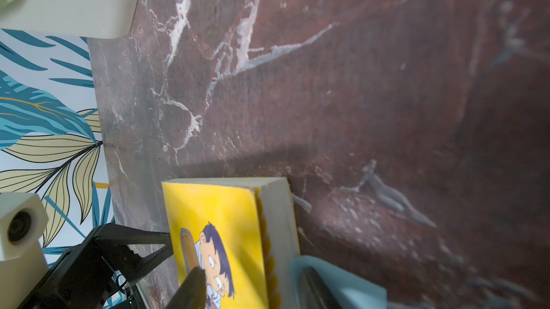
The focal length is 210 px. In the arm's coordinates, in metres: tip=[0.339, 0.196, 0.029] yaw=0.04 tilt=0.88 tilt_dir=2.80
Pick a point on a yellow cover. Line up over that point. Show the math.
Yellow cover: pixel (208, 211)
Where the gripper would land: (252, 277)
Offset right in the image ~ -0.039 m
Offset up in the image ~ 0.017 m
Image right, in the arm's axes = (cos(yaw), sin(yaw)) = (cos(0.04), sin(0.04)) = (0.999, 0.040)
Image up, in the arm's axes = (-sin(yaw), cos(yaw)) = (-0.040, 0.999)
Move = offset right * image right + offset up * image up = -0.039 * (0.999, 0.040) + 0.017 * (-0.040, 0.999) = (-0.040, 0.015) m
Target = tip + move = (0.339, 0.196) + (-0.040, 0.015) = (0.299, 0.211) m
Length of the move = sqrt((-0.040)**2 + 0.015**2) = 0.043 m
Lined up already (within 0.02 m)? 0.043 >= 0.02, so no
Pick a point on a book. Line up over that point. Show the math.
Book: pixel (232, 223)
Where the gripper would land: (252, 277)
Offset right in the image ~ -0.014 m
Offset up in the image ~ 0.020 m
Image right, in the arm's axes = (cos(yaw), sin(yaw)) = (cos(0.04), sin(0.04)) = (0.999, 0.040)
Image up, in the arm's axes = (-sin(yaw), cos(yaw)) = (-0.040, 0.999)
Move = offset right * image right + offset up * image up = -0.014 * (0.999, 0.040) + 0.020 * (-0.040, 0.999) = (-0.015, 0.019) m
Target = tip + move = (0.339, 0.196) + (-0.015, 0.019) = (0.324, 0.215) m
Length of the move = sqrt((-0.015)**2 + 0.019**2) = 0.024 m
Lined up already (within 0.02 m)? 0.024 >= 0.02, so no
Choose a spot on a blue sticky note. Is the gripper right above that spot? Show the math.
Blue sticky note: pixel (361, 297)
Where the gripper would land: (252, 277)
Offset right in the image ~ 0.037 m
Offset up in the image ~ 0.005 m, ignoring height (the point only appears below the landing spot because of the viewpoint)
Image right, in the arm's axes = (cos(yaw), sin(yaw)) = (cos(0.04), sin(0.04)) = (0.999, 0.040)
Image up, in the arm's axes = (-sin(yaw), cos(yaw)) = (-0.040, 0.999)
Move = offset right * image right + offset up * image up = 0.037 * (0.999, 0.040) + 0.005 * (-0.040, 0.999) = (0.037, 0.006) m
Target = tip + move = (0.339, 0.196) + (0.037, 0.006) = (0.376, 0.202) m
Length of the move = sqrt(0.037**2 + 0.006**2) = 0.037 m
Lined up (within 0.02 m)? 0.037 >= 0.02, so no
